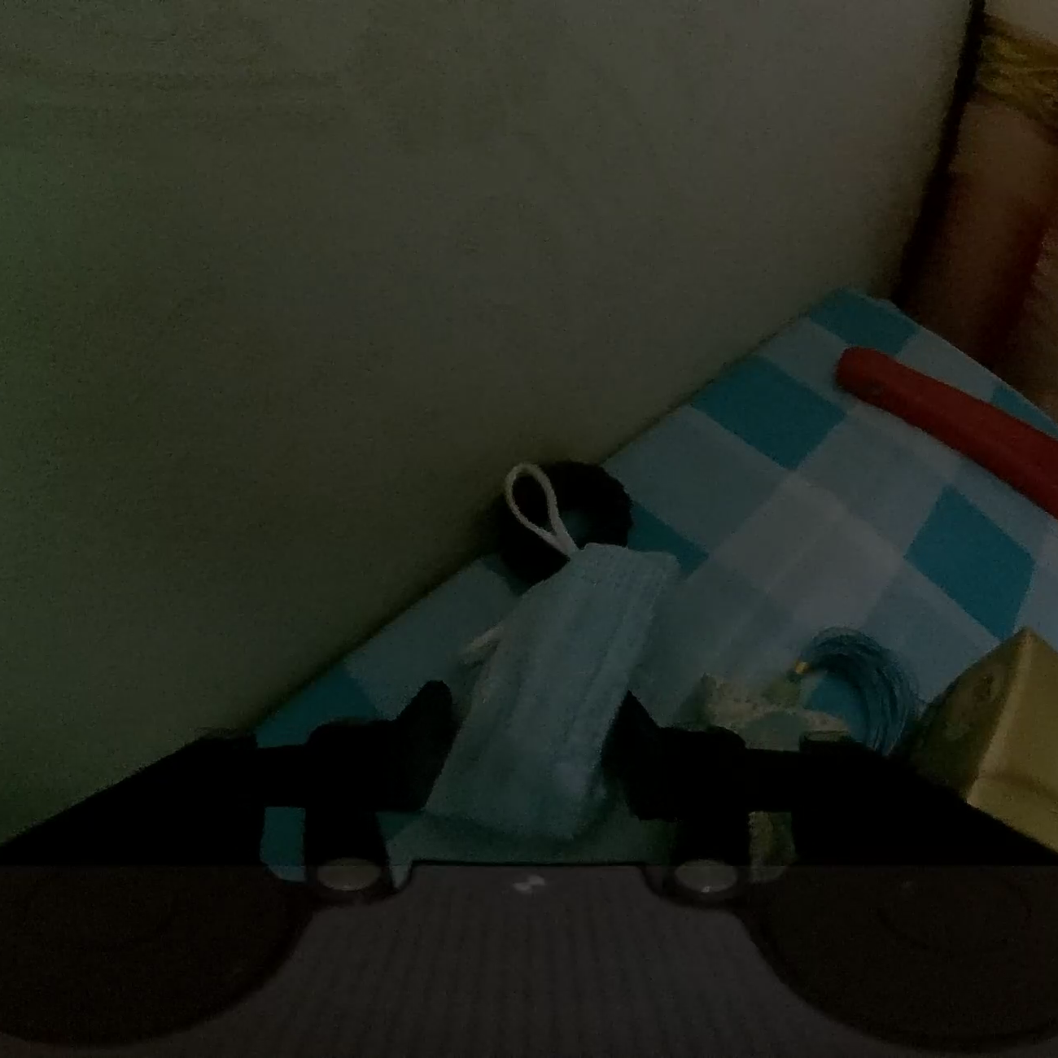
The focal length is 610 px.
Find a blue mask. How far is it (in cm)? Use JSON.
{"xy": [520, 769], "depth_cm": 13.1}
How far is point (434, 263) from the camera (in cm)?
11.5
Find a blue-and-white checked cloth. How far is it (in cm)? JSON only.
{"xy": [801, 509], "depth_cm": 20.5}
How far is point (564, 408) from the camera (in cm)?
18.5
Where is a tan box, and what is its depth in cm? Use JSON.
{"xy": [1022, 736], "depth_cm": 9.5}
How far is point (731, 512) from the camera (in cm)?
20.4
